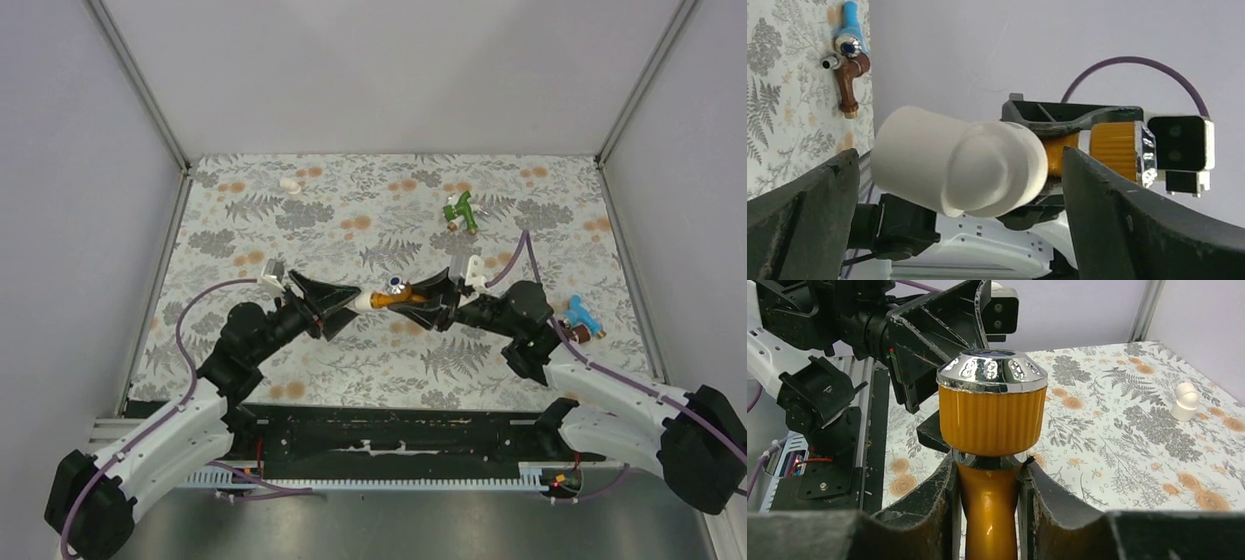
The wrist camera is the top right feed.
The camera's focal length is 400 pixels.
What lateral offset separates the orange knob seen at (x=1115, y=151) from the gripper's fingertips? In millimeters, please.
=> Approximately 78 millimeters right.
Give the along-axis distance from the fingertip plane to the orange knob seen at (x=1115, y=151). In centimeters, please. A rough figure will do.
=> Around 3 centimeters forward.
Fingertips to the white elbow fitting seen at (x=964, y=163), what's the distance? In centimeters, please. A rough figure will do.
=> I estimate 2 centimeters.
